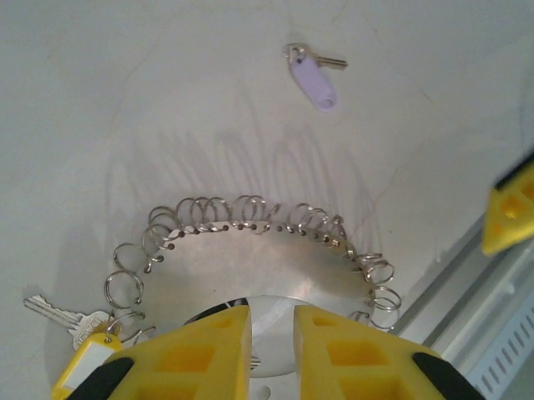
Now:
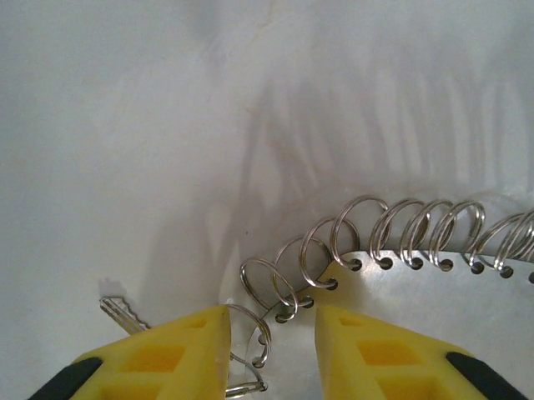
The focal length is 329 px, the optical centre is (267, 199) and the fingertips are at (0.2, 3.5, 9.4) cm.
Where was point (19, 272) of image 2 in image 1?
out of view
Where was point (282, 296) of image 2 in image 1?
[145, 259]
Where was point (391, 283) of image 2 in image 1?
[201, 241]
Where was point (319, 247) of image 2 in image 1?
[161, 228]
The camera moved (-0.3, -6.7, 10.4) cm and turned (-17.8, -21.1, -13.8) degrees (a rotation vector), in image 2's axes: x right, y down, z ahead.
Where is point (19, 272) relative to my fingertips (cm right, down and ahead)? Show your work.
Match in image 1: out of view, so can't triangulate
Depth ≈ 11.4 cm
Right of the camera = (x − centre x) × depth ÷ focal length = (19 − 267) × 11.4 ÷ 329 = -8.6 cm
Down from the camera = (y − centre y) × depth ÷ focal length = (272 − 199) × 11.4 ÷ 329 = 2.5 cm
From the fingertips = (right, down, depth) − fingertips = (-8.6, 2.5, 11.4) − (0.2, 3.5, 9.4) = (-8.8, -1.0, 2.0) cm
Would closing now pinch that exact spot? no
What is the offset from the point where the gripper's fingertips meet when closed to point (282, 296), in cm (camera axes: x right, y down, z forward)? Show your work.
Match in image 1: (145, 259)
Lens distortion: small
With the camera's turn undone = (145, 259) rotated by (17.8, 21.1, 13.8) degrees = (273, 140)
Parallax in y = 140 − 296 = -156 px
Pixels from centre = 140 − 199 = -59 px
Depth = (focal length × move down − pixels from centre × move ahead) ÷ parallax = (329 × (-6.7) − (-59) × 10.4) ÷ (-156) = (-2204.3 − (-613.6)) ÷ (-156) = -1590.7 ÷ (-156) = 10.2 cm
Right of the camera = (x − centre x) × depth ÷ focal length = (282 − 267) × 10.2 ÷ 329 = 0.5 cm
Down from the camera = (y − centre y) × depth ÷ focal length = (296 − 199) × 10.2 ÷ 329 = 3.0 cm
From the fingertips = (right, down, depth) − fingertips = (0.5, 3.0, 10.2) − (0.2, 3.5, 9.4) = (0.3, -0.5, 0.8) cm
Would closing now pinch that exact spot? maybe
